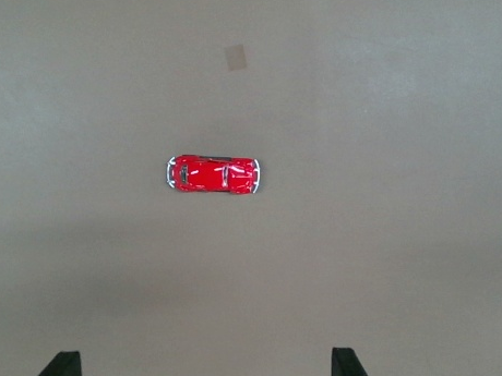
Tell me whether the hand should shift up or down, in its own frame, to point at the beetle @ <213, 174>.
Up.
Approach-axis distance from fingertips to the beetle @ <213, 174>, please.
349 mm.
